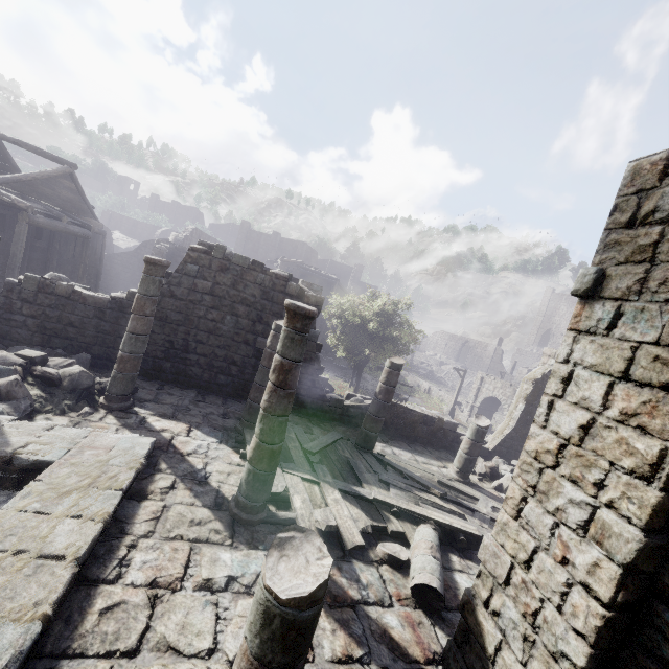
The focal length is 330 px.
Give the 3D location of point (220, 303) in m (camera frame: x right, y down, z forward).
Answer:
(-3.86, -1.04, 11.27)

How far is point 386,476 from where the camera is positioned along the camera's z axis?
9039mm

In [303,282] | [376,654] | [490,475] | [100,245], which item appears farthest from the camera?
[100,245]

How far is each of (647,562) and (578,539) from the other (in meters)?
0.46

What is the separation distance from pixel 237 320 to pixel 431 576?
8930mm

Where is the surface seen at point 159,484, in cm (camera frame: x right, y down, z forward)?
(-324, 277, 618)

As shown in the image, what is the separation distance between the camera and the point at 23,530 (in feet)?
13.5

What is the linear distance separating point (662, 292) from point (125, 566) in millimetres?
6733

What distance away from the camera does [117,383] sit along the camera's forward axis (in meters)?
8.40

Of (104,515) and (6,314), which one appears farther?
(6,314)

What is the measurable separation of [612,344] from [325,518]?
5.23 meters

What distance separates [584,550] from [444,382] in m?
47.6

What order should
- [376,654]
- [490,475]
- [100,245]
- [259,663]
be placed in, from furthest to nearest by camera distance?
[100,245] → [490,475] → [376,654] → [259,663]

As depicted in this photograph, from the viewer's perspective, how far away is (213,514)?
5.88 meters

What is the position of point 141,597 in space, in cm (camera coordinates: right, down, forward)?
(-237, 324, 412)

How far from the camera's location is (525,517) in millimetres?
3561

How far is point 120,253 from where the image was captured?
3206cm

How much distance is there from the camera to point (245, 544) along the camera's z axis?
17.9 feet

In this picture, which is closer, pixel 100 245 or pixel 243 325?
pixel 243 325

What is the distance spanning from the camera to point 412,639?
15.7ft

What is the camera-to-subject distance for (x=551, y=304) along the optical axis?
65.1 meters

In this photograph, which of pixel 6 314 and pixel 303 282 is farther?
pixel 303 282

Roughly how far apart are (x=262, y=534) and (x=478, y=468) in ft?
30.6
